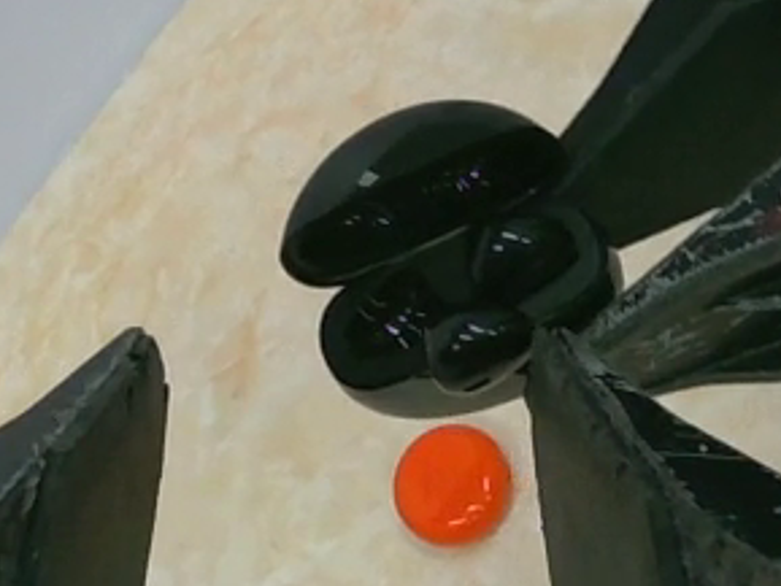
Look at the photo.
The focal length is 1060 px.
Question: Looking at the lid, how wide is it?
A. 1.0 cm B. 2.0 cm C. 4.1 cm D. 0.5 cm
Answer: B. 2.0 cm

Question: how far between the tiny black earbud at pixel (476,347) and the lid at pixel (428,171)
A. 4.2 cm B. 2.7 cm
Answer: B. 2.7 cm

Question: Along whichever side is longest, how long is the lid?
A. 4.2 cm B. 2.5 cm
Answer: A. 4.2 cm

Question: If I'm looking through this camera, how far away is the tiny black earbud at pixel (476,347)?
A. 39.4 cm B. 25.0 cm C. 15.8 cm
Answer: C. 15.8 cm

